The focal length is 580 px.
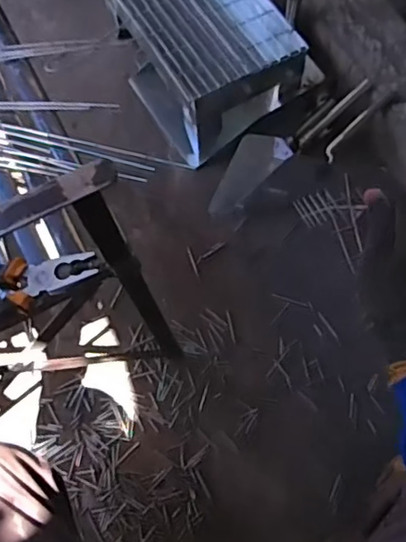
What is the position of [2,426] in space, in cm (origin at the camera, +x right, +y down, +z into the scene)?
(-31.6, 24.5, 90.5)

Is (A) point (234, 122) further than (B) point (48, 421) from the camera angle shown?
Yes

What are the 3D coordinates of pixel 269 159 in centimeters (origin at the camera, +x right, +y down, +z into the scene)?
(11.8, -19.9, 105.1)

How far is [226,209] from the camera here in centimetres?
105.1

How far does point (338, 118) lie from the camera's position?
1073mm

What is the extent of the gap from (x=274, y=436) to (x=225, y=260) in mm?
314

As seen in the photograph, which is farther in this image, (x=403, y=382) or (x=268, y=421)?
(x=268, y=421)

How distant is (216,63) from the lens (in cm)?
99.8

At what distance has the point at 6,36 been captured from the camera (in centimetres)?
71.5

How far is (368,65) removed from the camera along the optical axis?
1061mm

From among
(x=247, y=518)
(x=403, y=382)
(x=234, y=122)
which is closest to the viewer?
(x=403, y=382)

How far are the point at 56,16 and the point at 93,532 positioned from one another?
1083 millimetres

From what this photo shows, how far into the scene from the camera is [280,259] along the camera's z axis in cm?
101.3

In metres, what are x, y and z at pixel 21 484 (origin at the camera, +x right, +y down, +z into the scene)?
(-0.167, 0.197, 0.526)

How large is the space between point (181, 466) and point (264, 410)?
0.155 m

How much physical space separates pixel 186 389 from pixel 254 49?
58.7cm

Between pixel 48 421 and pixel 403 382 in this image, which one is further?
pixel 48 421

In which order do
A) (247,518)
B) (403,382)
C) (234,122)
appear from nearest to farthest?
(403,382) < (247,518) < (234,122)

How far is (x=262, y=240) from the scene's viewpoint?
1.031 m

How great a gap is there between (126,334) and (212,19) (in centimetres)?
58.2

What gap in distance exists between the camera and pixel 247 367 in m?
0.938

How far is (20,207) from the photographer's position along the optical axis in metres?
0.415

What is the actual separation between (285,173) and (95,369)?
0.475 metres
